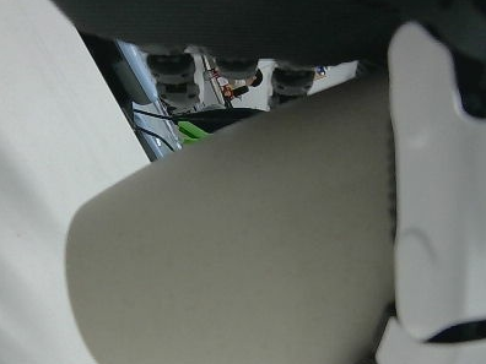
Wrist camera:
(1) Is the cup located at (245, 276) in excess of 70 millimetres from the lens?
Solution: yes
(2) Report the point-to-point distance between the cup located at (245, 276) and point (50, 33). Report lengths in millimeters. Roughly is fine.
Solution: approximately 402 millimetres
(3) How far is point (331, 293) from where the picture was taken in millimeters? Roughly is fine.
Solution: approximately 108 millimetres
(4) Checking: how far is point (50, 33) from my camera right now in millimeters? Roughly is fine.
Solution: approximately 456 millimetres
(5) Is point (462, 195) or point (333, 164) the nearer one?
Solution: point (462, 195)
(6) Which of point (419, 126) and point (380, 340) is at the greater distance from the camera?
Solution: point (380, 340)
